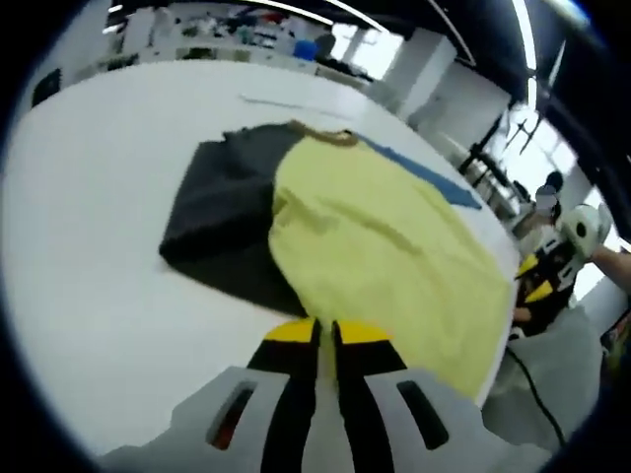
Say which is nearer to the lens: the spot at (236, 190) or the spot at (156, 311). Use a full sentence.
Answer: In the depth comparison of the spot at (236, 190) and the spot at (156, 311), the closer one is the spot at (156, 311).
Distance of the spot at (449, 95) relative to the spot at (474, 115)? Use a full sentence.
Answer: distance from the spot at (474, 115) to the spot at (449, 95) is roughly 29.2 inches
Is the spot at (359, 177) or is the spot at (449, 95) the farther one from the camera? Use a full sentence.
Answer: Comparing the spot at (359, 177) with the spot at (449, 95), the object at greater depth is the spot at (449, 95).
